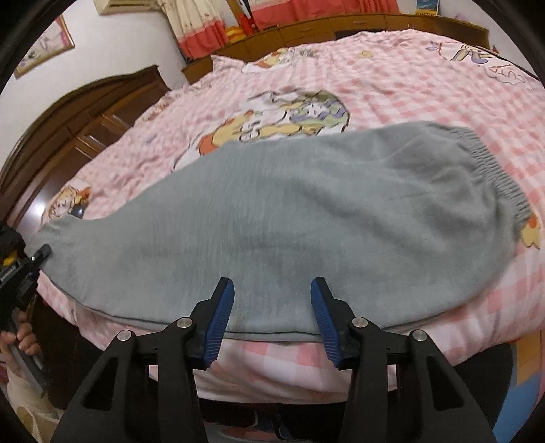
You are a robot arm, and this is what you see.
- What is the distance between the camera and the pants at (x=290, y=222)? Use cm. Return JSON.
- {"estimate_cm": 15.4}
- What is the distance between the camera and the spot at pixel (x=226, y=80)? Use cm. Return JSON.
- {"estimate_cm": 68.4}
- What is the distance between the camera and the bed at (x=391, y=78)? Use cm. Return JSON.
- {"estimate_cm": 26.5}
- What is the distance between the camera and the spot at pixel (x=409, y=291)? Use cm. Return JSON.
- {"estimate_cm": 10.4}
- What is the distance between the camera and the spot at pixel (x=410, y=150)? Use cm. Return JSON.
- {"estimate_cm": 14.0}
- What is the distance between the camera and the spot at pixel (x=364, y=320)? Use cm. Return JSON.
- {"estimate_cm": 7.4}
